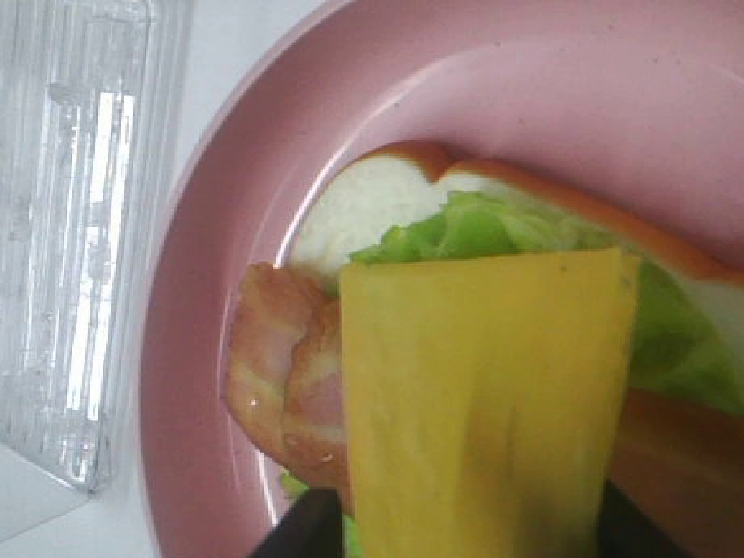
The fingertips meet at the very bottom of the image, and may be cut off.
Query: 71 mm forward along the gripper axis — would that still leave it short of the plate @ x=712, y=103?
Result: nope
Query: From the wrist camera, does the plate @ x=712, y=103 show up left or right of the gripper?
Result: right
